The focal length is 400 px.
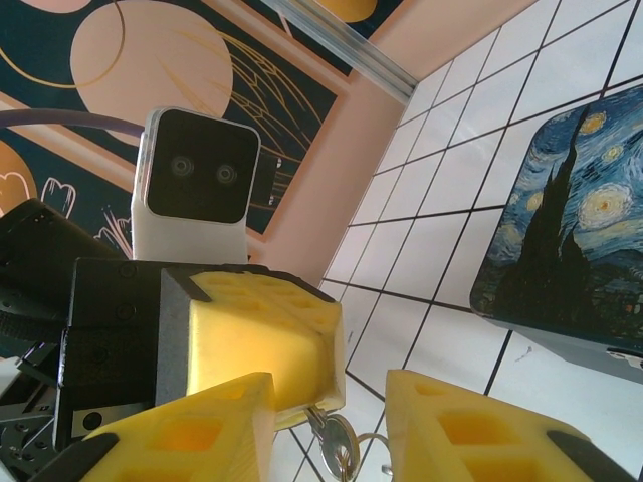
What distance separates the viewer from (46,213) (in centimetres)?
20.2

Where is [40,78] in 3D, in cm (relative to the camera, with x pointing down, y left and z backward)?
(-25.5, 42.9, -60.1)

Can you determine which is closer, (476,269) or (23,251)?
(23,251)

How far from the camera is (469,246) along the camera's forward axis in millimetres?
366

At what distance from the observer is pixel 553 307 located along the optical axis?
0.172 m

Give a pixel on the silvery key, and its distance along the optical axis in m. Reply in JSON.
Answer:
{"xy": [338, 447], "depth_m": 0.088}

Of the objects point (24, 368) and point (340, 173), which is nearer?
point (24, 368)

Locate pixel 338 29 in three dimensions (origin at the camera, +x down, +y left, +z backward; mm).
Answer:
(-400, -31, -731)

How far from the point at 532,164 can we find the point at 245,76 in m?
0.598

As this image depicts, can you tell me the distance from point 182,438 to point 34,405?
0.723 feet

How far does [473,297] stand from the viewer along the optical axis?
0.219m

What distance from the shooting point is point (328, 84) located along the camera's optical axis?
2.480 feet

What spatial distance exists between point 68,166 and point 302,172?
0.380m

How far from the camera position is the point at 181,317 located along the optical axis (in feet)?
0.363

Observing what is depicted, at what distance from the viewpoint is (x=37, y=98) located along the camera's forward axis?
600mm

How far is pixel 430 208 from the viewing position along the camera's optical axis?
0.463 metres

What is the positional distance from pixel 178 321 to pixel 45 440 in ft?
0.568

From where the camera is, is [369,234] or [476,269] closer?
[476,269]
